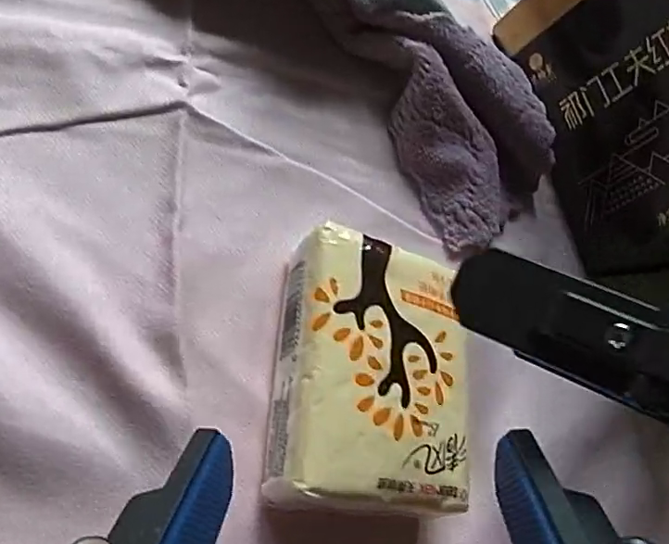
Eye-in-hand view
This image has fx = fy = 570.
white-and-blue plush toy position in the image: not found
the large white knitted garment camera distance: large white knitted garment not visible
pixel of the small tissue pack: (367, 378)
